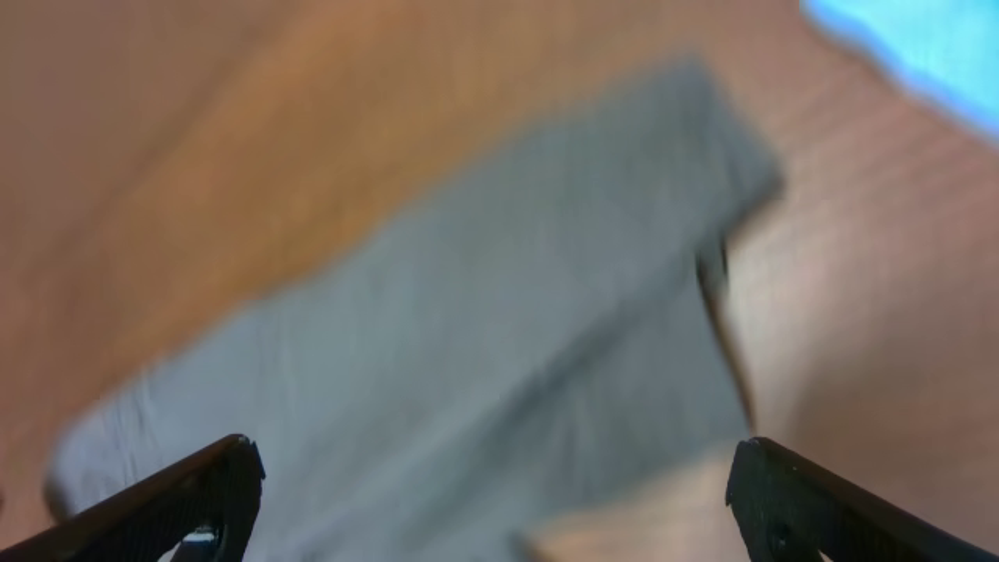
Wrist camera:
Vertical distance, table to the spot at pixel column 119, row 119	38 millimeters
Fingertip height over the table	146 millimeters
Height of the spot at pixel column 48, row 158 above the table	50 millimeters
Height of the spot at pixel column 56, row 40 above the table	68 millimeters
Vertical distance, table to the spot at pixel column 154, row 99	32 millimeters
